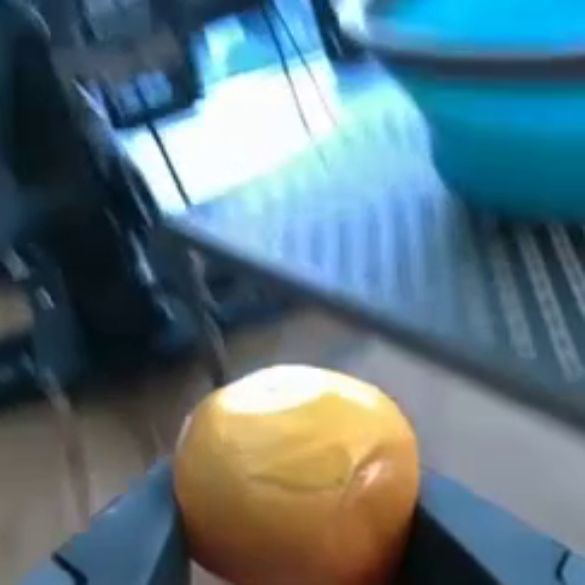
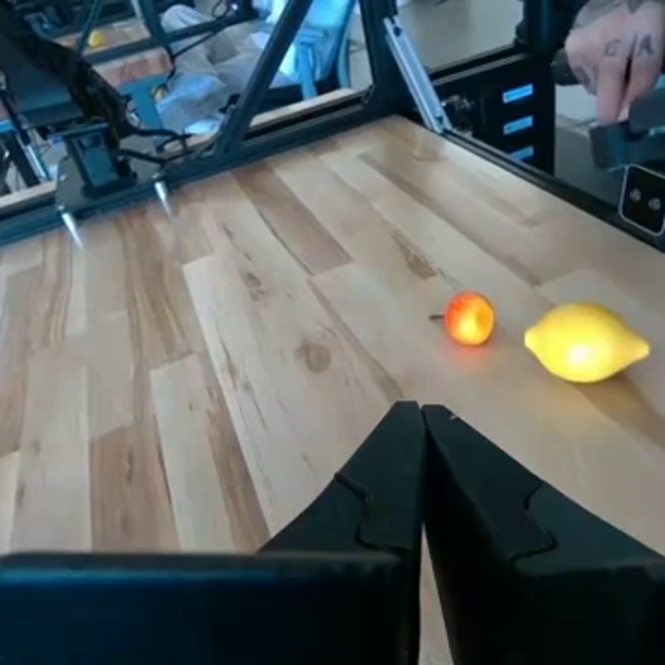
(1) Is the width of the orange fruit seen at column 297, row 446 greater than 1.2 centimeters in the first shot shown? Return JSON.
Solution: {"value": true}
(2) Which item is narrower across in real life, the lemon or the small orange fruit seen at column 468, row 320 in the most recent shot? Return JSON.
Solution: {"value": "small orange fruit"}
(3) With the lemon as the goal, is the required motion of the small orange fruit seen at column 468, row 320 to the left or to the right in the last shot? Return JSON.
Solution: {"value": "right"}
